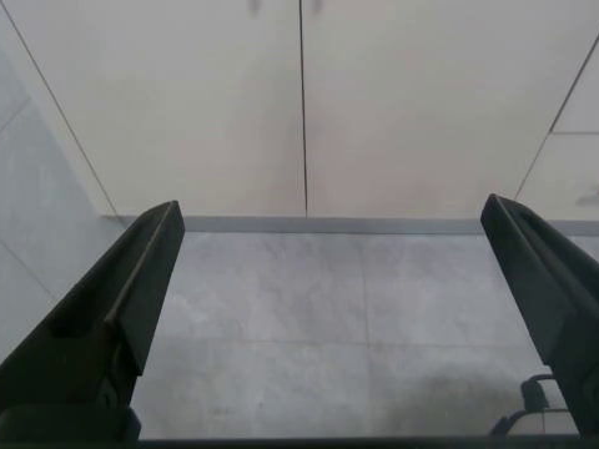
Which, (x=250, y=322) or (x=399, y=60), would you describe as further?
(x=250, y=322)

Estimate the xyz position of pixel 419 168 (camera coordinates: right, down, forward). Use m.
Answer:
(0.229, -0.105, 0.763)

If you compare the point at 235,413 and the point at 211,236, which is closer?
the point at 235,413

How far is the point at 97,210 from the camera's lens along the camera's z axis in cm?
88.8

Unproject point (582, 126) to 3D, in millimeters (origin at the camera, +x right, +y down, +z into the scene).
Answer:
(485, -168, 679)

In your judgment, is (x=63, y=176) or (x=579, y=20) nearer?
(x=579, y=20)

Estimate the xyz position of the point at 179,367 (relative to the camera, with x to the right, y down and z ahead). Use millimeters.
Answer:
(-236, 281, 794)

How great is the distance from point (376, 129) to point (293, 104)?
14.9 cm

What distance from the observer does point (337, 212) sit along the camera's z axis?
2.839ft

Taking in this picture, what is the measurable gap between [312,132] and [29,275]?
538mm

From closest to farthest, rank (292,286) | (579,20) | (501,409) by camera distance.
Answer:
(579,20), (501,409), (292,286)

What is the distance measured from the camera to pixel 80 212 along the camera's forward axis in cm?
83.0

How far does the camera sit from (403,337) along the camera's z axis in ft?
2.70

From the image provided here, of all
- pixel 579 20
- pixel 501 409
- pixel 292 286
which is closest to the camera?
pixel 579 20

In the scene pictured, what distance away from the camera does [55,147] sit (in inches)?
29.30

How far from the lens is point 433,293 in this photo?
88.4cm

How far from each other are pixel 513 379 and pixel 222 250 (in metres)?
0.68

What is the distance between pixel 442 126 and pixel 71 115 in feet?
2.10

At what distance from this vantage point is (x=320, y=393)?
75.5cm

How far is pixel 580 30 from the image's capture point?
56.2 cm

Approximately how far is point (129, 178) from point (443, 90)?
609 mm

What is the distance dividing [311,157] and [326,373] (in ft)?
1.36

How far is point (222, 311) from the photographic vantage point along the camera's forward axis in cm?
87.3
